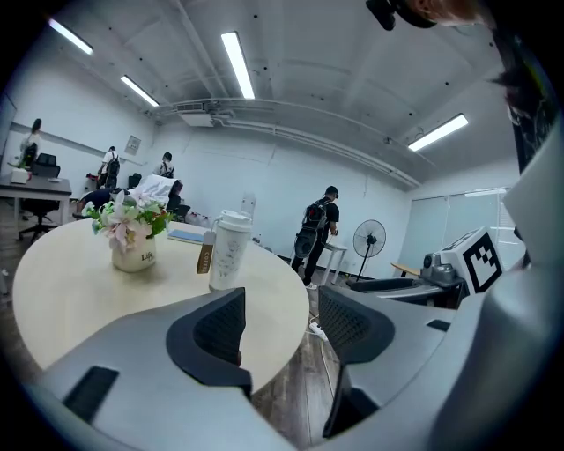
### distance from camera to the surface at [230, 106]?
~2.50 m

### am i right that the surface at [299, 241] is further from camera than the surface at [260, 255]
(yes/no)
Yes

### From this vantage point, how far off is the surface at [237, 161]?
~3.08 m

